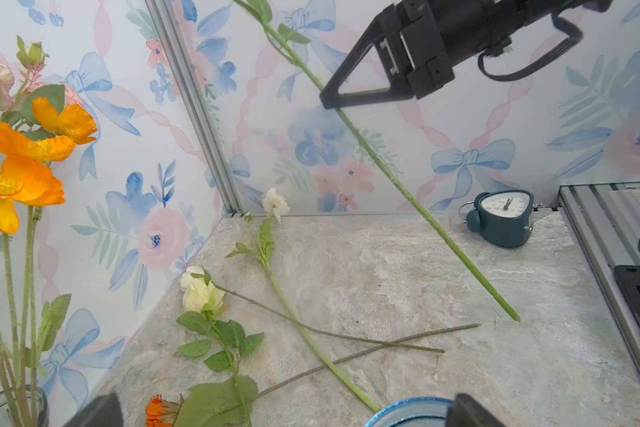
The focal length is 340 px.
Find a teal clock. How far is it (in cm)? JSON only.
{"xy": [501, 215], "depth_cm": 54.8}
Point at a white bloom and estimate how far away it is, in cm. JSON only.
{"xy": [275, 204], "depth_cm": 82.3}
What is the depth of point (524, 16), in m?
0.239
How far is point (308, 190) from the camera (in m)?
0.822
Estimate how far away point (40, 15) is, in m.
0.502
